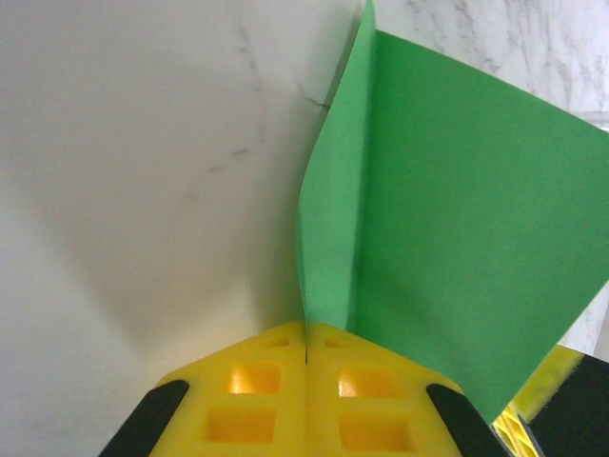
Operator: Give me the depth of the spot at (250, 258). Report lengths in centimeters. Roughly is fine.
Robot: Approx. 9 cm.
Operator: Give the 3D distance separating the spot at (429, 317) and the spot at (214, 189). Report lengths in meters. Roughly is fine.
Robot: Approx. 0.06 m.
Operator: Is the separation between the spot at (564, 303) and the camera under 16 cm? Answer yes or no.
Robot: Yes.
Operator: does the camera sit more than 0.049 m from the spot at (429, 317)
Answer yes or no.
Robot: Yes.
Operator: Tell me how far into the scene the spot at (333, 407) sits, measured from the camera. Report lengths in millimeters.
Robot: Approx. 58 mm.
